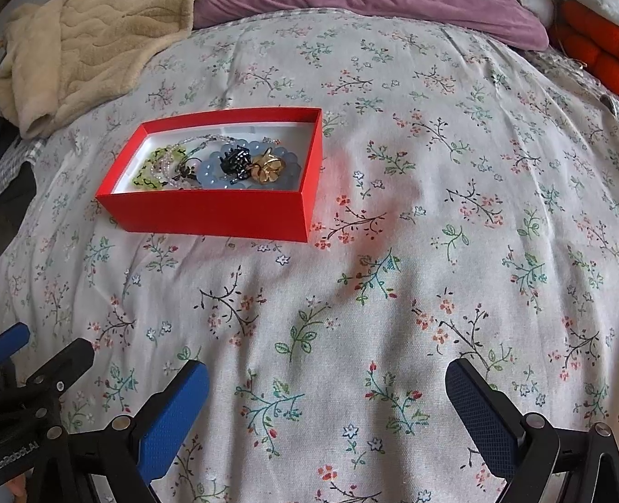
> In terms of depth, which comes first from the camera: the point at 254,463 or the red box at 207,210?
the point at 254,463
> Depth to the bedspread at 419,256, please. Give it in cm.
18.3 cm
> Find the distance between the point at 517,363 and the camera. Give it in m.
0.143 m
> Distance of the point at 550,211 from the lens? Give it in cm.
19.8 cm
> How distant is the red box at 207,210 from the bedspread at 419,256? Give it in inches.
5.9 in
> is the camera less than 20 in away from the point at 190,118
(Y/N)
Y
